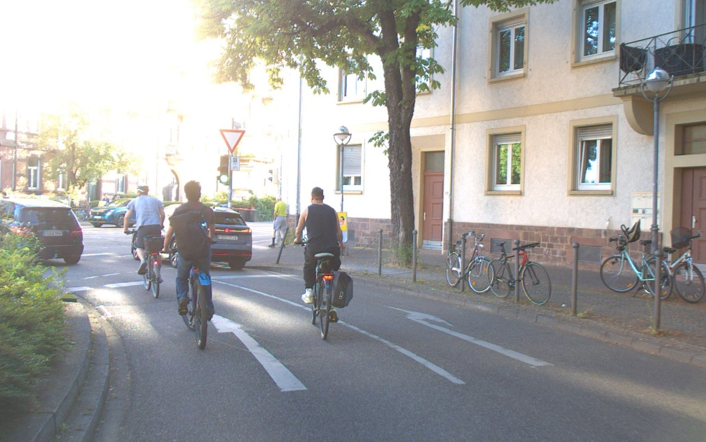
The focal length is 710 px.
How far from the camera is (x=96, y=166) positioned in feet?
155

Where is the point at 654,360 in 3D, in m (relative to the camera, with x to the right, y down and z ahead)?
(3.31, 1.46, 7.73)

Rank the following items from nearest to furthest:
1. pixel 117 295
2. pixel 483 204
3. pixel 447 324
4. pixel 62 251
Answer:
pixel 447 324 → pixel 117 295 → pixel 62 251 → pixel 483 204

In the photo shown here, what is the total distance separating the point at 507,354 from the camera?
7.69 metres

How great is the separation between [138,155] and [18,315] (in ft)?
150

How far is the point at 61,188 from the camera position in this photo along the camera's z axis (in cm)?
5217

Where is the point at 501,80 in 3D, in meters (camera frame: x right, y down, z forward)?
(4.16, -3.75, 19.73)

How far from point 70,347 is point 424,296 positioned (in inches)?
338

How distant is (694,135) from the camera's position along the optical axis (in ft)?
50.1

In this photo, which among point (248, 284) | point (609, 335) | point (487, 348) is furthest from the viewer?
point (248, 284)

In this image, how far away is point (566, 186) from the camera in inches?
702

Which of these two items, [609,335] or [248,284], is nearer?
[609,335]

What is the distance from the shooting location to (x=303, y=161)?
26.4 meters

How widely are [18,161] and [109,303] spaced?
134 feet

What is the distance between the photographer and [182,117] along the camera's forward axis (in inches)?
2536

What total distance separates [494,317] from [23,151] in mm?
45109

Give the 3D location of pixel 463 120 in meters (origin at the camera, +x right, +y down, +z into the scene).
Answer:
(3.29, -2.85, 20.94)

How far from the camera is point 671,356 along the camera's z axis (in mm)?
8045

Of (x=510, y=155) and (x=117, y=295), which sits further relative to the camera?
(x=510, y=155)

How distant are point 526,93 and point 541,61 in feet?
2.96

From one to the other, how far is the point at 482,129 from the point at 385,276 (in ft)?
21.4

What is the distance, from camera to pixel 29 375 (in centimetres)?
443

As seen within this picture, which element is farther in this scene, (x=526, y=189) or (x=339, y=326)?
(x=526, y=189)
